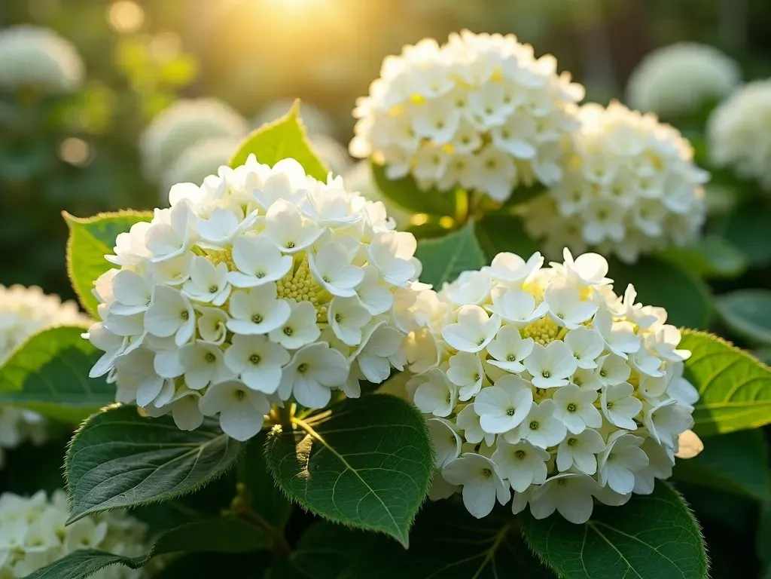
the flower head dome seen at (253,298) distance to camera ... 0.56 metres
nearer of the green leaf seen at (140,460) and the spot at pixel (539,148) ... The green leaf seen at (140,460)
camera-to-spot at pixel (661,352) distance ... 0.60 metres
